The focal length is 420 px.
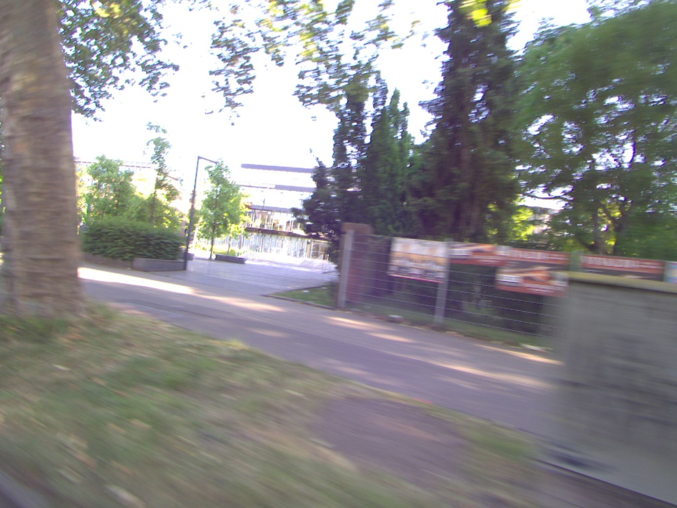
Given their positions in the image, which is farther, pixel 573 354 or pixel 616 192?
pixel 616 192

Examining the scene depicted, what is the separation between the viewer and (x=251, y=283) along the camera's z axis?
15.5 m

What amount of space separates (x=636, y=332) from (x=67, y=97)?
5.62 m

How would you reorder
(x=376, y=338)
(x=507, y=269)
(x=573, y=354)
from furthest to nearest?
(x=507, y=269) → (x=376, y=338) → (x=573, y=354)

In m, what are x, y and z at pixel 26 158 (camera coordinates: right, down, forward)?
(-3.30, -0.97, 4.39)

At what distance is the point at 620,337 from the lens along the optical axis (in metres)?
2.49

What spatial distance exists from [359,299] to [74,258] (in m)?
7.81

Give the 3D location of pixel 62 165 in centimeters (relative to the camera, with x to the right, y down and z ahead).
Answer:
(-308, -95, 463)

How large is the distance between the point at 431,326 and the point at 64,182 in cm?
727

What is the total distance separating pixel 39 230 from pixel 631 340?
537 centimetres

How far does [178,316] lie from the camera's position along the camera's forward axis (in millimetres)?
7184

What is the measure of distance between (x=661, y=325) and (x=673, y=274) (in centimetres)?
631

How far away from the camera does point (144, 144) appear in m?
24.3

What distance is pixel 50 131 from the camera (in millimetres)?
4471

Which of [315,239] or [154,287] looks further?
[315,239]

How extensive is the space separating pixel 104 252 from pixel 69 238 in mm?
12163

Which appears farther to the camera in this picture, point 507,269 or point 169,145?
point 169,145

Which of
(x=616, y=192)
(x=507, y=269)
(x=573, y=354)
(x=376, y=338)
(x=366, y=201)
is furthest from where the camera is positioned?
(x=366, y=201)

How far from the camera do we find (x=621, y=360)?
2.46m

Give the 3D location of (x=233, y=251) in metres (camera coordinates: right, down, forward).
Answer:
(-15.69, -0.28, 62.01)

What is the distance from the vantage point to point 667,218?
9518mm

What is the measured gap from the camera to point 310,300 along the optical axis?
1222 cm

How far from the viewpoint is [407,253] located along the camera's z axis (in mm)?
9720
